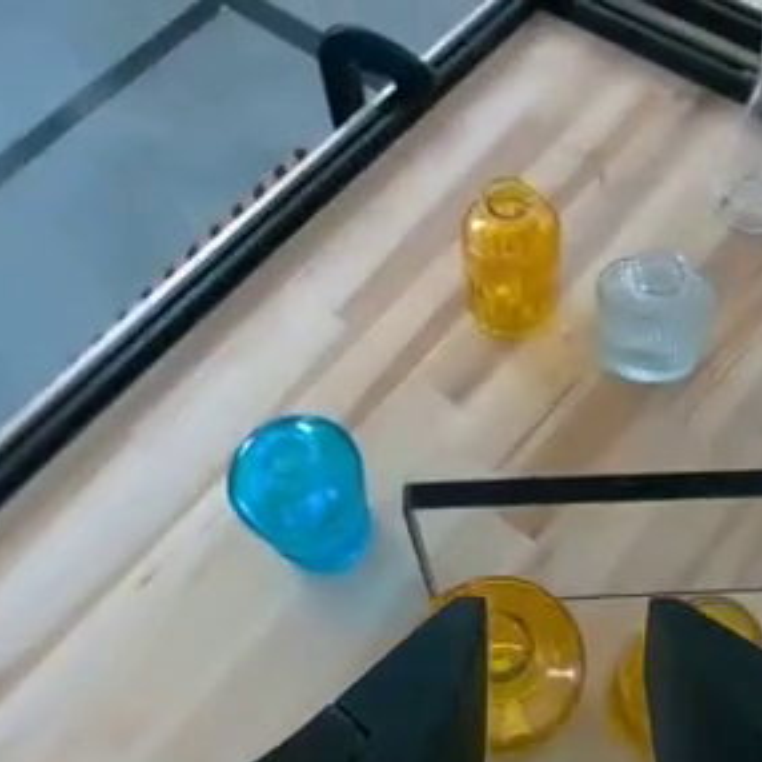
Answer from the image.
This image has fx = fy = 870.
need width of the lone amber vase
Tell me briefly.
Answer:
5.9 cm, roughly.
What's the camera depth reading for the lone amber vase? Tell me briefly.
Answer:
50.2 cm from the camera.
